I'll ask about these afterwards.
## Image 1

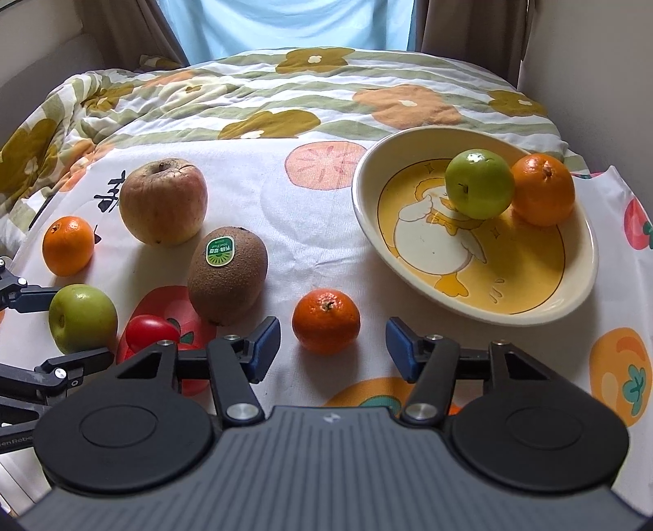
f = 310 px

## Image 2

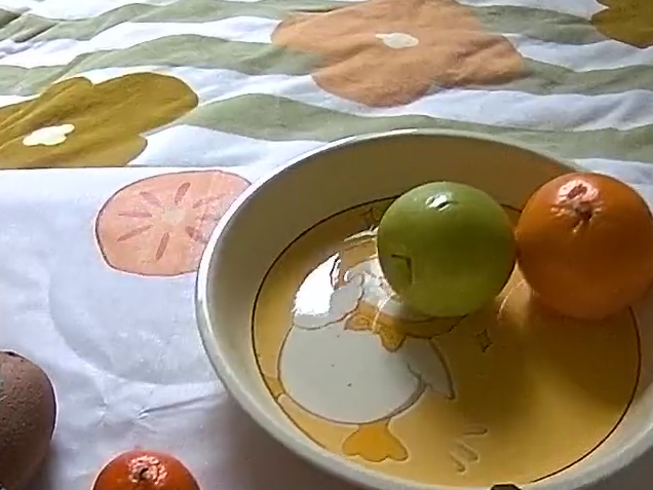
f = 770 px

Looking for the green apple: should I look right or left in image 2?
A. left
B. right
B. right
